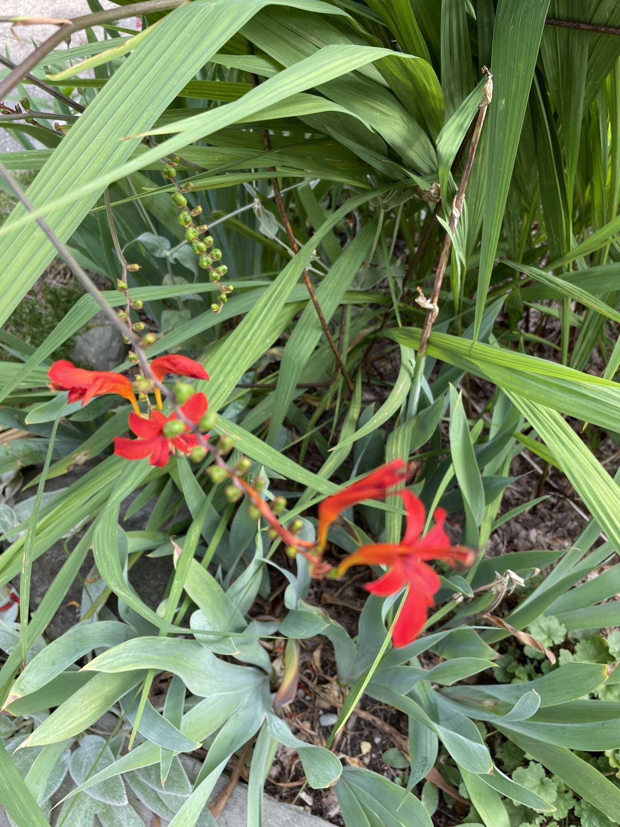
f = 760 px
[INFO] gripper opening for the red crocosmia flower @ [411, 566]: 5 cm.
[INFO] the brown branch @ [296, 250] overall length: 29 cm.
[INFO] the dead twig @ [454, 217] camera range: 60 cm.
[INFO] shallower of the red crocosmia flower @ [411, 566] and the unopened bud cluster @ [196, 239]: The red crocosmia flower.
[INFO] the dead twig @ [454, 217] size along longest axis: 23 cm.
